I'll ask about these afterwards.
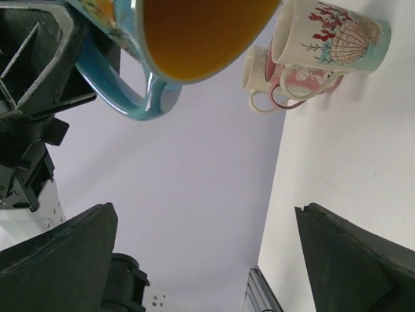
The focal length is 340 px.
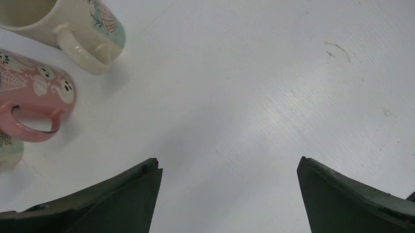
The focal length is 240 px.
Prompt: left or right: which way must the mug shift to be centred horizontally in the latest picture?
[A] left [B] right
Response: [B] right

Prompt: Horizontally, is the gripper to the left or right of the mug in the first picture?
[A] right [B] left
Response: [B] left

